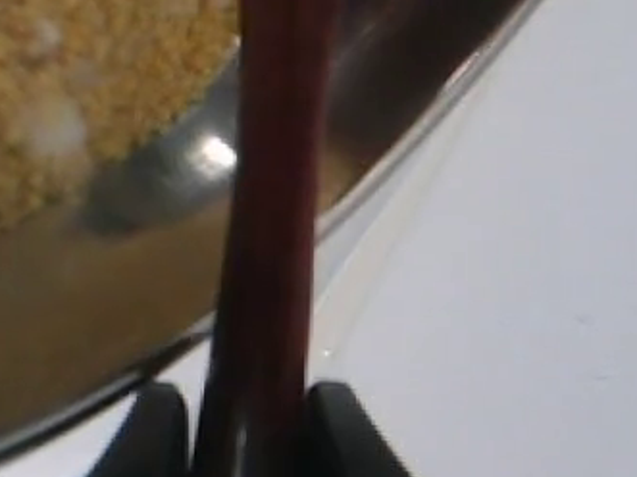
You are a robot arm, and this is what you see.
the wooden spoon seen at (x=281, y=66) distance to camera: 3.8 inches.
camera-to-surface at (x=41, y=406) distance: 3.6 inches.
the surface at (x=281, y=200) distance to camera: 3.9 inches.
